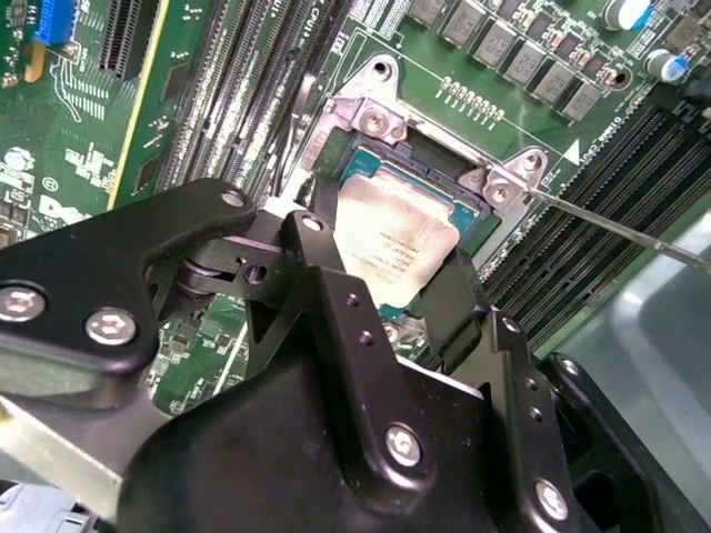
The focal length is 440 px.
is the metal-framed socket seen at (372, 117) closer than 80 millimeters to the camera no
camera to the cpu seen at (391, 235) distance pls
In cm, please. around 14.3 centimeters
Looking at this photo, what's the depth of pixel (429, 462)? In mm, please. around 62 millimeters
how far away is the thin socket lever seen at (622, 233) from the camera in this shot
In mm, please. around 105 millimeters
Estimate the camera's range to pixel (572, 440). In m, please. around 0.101 meters
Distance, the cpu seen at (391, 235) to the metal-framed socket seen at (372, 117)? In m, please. around 0.037 meters
